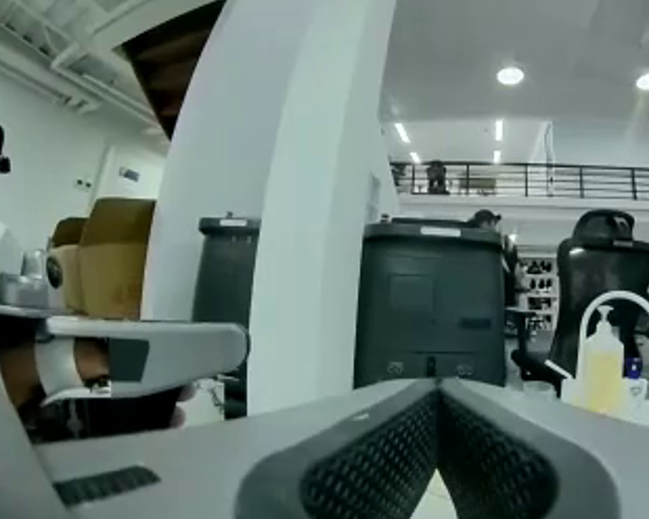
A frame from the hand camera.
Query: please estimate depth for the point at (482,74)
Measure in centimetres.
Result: 456.0cm
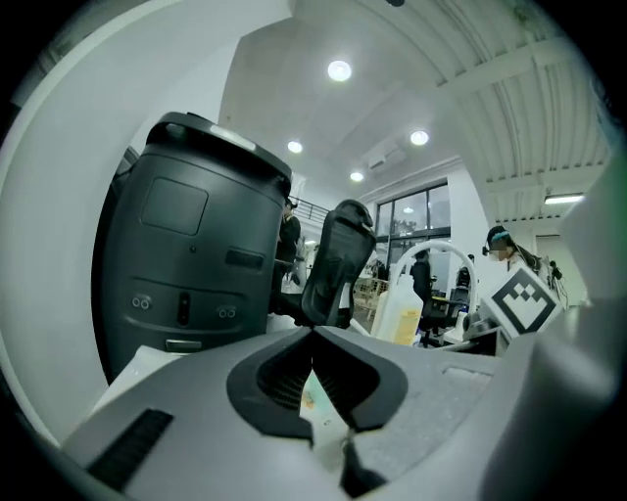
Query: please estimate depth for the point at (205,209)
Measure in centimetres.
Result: 33.1cm
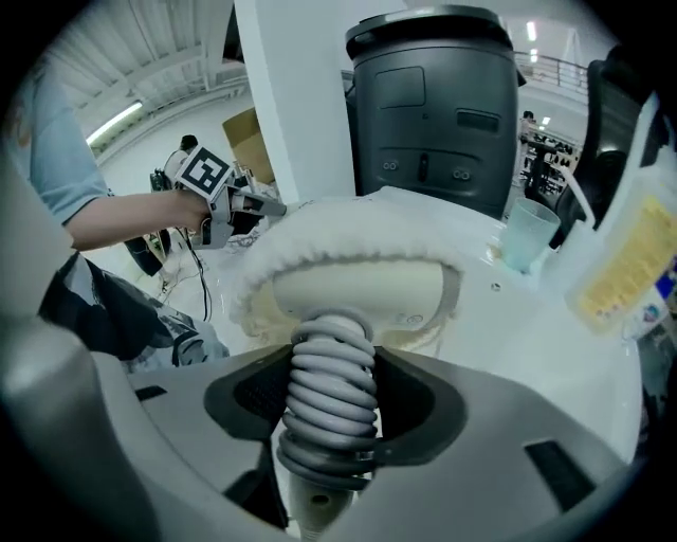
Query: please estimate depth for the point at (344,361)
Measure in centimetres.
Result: 8.5cm
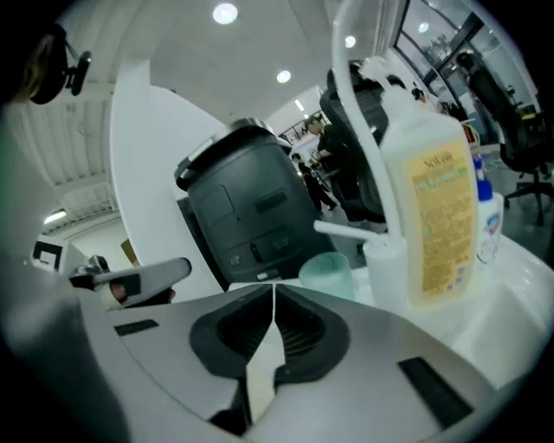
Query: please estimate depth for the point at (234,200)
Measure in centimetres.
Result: 49.9cm
